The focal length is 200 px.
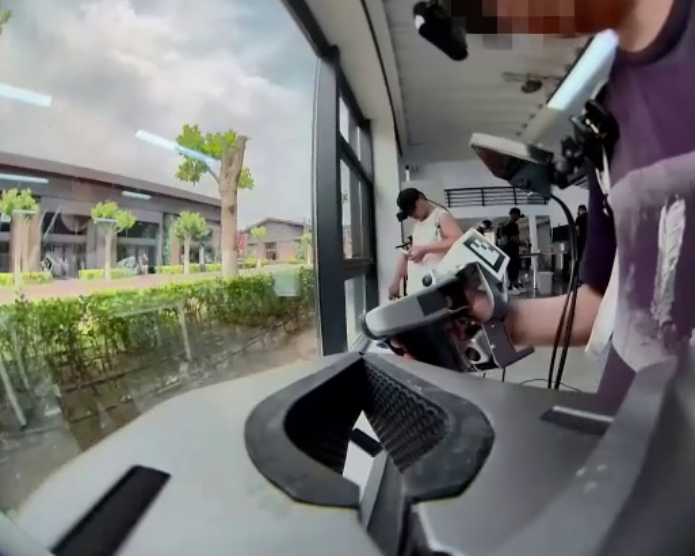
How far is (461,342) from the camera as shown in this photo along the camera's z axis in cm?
19.6

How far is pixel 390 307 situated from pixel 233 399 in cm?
13.2

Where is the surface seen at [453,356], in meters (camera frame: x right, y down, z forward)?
(0.109, 0.084, 0.194)

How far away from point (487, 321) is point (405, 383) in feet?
0.46

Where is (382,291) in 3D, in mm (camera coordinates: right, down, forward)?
(296, 116, 1709)

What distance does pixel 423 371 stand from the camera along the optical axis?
9.1 centimetres

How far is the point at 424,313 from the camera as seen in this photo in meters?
0.17

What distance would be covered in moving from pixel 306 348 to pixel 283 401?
975 mm

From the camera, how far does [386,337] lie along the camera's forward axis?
171 millimetres

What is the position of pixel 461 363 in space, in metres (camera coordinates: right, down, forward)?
(0.118, 0.092, 0.193)

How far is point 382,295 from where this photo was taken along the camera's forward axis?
1.72 metres

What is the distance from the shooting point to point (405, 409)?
0.268 ft

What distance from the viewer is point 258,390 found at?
0.08 meters

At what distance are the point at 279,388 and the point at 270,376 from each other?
0.039 feet

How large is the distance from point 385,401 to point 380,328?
79 millimetres

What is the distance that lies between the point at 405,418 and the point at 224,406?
0.247 feet

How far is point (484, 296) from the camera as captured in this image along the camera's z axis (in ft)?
0.57

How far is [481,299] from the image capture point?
0.18 m
